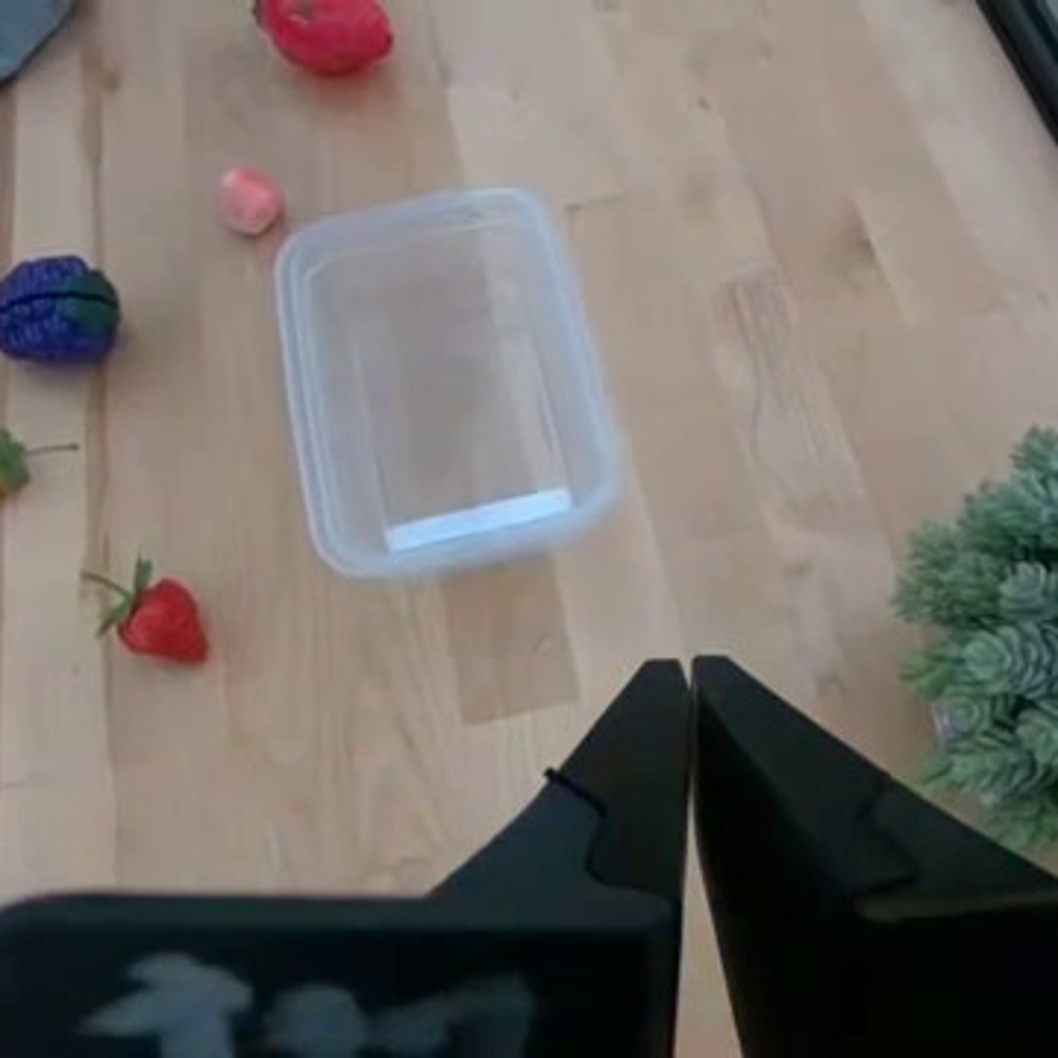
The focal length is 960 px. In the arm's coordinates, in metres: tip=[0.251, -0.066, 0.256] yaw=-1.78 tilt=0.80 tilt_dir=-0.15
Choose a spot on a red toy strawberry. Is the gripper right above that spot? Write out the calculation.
Red toy strawberry: pixel (151, 618)
Where the gripper would land: (656, 894)
Offset right in the picture ≈ -0.196 m
Offset up in the picture ≈ 0.099 m
Picture right, in the arm's axes = (cos(yaw), sin(yaw)) = (cos(-1.78), sin(-1.78)) = (-0.208, -0.978)
Picture up, in the arm's axes = (-sin(yaw), cos(yaw)) = (0.978, -0.208)
Move = offset right × picture right + offset up × picture up = -0.196 × (-0.208, -0.978) + 0.099 × (0.978, -0.208) = (0.138, 0.171) m
New position = tip + move = (0.251, -0.066) + (0.138, 0.171) = (0.389, 0.105) m
Distance to move = √(0.138² + 0.171²) = 0.220 m
Lined up (within 0.02 m)? 0.220 ≥ 0.02, so no
